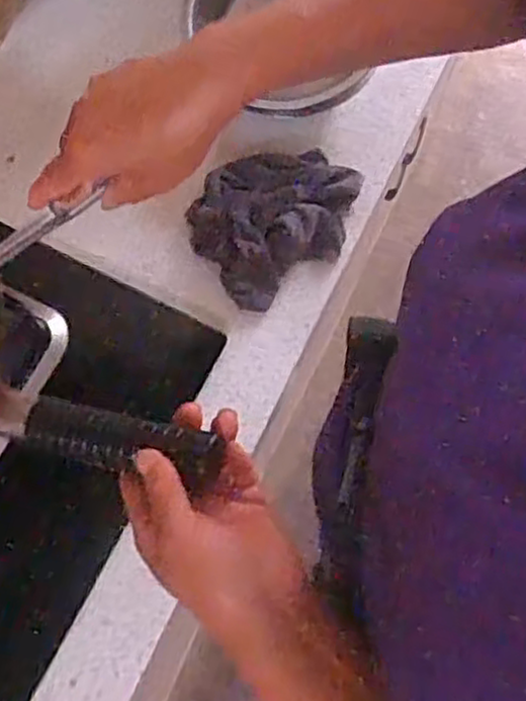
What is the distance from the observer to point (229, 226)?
654 millimetres

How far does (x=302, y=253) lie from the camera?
0.674m

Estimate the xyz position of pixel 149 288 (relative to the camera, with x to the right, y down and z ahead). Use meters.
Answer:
(-0.106, -0.060, 0.680)

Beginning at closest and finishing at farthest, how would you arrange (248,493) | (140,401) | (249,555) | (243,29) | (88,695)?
(243,29) < (249,555) < (248,493) < (88,695) < (140,401)

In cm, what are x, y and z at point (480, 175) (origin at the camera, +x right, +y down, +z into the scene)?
(48.7, -39.3, 158.4)

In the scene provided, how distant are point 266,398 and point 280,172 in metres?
0.210

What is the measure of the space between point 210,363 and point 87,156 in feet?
0.979

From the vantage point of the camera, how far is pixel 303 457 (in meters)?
1.337

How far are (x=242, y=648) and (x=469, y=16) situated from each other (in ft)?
1.128

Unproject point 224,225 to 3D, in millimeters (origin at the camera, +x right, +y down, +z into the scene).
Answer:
(-36, -116, 655)

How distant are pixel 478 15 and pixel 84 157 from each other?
22.6 centimetres

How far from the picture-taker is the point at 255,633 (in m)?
0.390

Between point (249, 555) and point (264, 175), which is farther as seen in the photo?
point (264, 175)

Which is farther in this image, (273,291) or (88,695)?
(273,291)

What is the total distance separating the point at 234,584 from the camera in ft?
1.304

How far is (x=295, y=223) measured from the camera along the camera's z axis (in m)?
0.659

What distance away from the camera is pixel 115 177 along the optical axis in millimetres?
401

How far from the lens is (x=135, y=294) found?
2.211 feet

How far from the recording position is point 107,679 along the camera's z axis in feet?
1.955

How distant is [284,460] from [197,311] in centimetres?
70.6

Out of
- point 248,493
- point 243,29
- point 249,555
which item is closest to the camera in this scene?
point 243,29

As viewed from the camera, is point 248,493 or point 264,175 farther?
point 264,175

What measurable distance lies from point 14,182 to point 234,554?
0.610 m
